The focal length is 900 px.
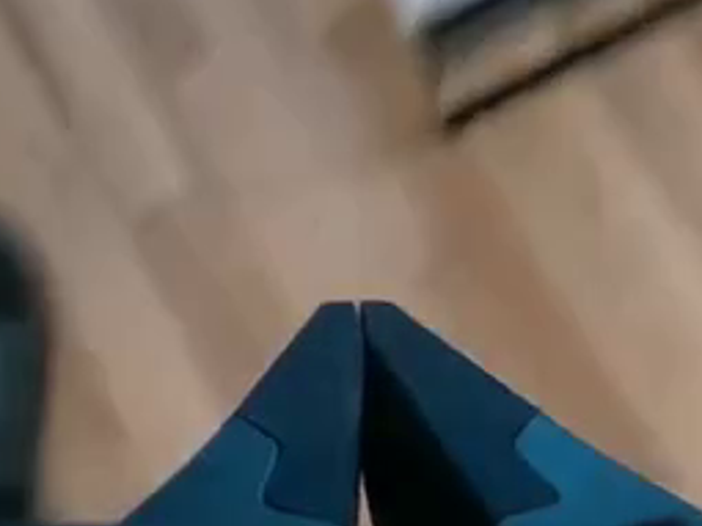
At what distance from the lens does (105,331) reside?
1.396ft

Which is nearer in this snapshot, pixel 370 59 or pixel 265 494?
pixel 265 494

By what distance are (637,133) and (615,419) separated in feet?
0.414

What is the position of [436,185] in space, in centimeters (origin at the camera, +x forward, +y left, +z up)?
(41.1, -3.8, 3.6)

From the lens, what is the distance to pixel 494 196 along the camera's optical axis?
40.9 cm

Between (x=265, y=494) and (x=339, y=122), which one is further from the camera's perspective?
(x=339, y=122)

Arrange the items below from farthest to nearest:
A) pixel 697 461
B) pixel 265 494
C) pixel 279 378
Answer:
pixel 697 461 > pixel 279 378 > pixel 265 494

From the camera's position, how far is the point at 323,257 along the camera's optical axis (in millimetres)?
416

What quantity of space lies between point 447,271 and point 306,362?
328mm

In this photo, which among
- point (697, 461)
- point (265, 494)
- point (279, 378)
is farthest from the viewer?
point (697, 461)

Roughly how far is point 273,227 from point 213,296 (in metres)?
0.044

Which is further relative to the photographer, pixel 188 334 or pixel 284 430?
pixel 188 334

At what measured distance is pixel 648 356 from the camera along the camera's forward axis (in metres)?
0.404

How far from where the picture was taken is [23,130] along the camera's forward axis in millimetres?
428

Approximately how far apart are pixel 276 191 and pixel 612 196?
15.1 centimetres

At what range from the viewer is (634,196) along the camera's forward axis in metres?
0.403

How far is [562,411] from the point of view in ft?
1.338

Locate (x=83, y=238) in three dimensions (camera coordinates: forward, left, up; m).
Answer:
(0.425, 0.131, 0.012)

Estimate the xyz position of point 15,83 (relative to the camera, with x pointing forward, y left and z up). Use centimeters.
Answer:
(42.7, 16.9, 9.0)

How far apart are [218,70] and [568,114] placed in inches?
6.44

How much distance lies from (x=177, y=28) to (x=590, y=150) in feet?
0.661

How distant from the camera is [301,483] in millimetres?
64

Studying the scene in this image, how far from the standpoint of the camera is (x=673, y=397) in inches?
15.89
